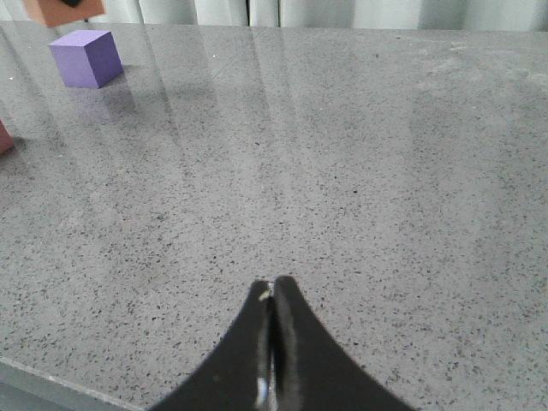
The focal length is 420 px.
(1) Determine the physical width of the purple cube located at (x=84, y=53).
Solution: Approximately 8.2 cm.
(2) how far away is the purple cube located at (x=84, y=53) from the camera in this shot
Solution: Estimated at 56.0 cm.
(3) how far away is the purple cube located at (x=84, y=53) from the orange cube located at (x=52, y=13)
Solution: roughly 14.6 cm
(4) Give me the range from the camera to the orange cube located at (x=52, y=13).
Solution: 41.8 cm from the camera.
